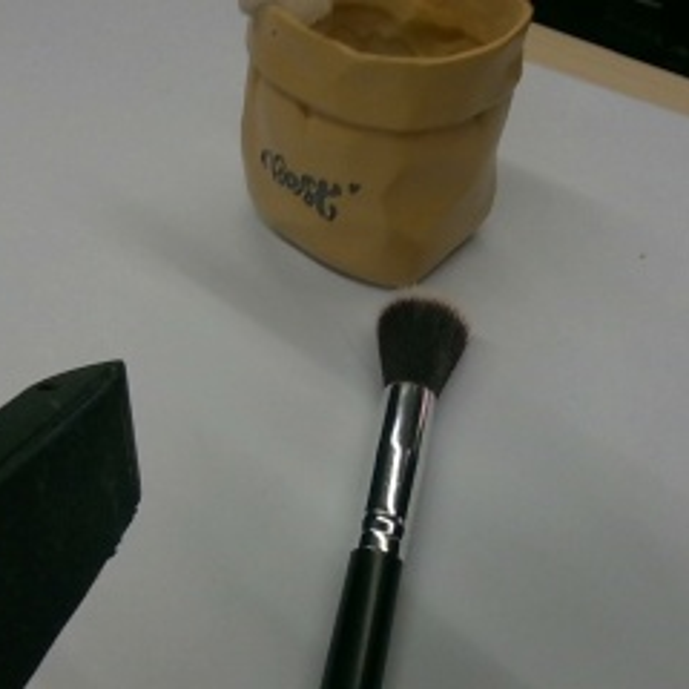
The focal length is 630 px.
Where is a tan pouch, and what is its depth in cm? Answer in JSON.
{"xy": [383, 84], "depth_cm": 14.9}
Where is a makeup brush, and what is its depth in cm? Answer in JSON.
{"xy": [420, 328], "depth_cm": 17.0}
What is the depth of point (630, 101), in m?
0.296
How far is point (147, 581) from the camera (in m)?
0.138
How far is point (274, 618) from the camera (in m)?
0.135
